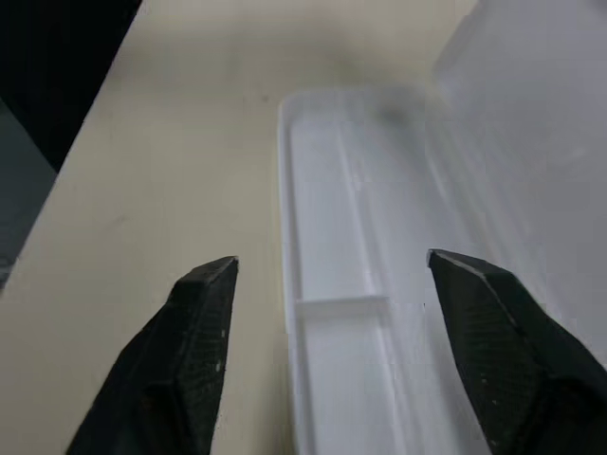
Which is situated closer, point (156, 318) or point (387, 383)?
point (156, 318)

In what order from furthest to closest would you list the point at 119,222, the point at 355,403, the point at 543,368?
the point at 119,222, the point at 355,403, the point at 543,368

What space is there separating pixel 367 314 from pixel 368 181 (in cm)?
7.5

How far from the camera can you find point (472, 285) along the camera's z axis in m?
0.079

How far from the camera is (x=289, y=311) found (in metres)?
0.155

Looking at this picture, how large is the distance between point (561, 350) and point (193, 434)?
6.3 cm

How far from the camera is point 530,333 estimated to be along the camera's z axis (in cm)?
6.3

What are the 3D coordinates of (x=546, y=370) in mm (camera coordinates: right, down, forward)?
(39, 23, 58)

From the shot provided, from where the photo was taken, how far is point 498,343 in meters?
0.069

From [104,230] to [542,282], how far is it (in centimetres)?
20.5

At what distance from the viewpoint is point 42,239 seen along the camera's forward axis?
185mm

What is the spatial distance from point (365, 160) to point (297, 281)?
0.084 m

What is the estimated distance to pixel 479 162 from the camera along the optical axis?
20.2 cm

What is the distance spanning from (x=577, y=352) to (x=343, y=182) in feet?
0.480

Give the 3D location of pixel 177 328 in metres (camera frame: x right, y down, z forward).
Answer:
(-0.021, 0.018, 0.066)

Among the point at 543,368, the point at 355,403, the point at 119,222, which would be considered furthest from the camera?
the point at 119,222

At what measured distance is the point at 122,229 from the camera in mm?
185

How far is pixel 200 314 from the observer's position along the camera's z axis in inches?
2.76

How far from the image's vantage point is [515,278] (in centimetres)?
7.6

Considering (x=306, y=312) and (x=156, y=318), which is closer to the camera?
(x=156, y=318)

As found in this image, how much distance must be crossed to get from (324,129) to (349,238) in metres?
0.078

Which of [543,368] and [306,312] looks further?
[306,312]

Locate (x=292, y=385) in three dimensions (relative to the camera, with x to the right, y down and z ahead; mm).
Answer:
(-2, 58, 138)
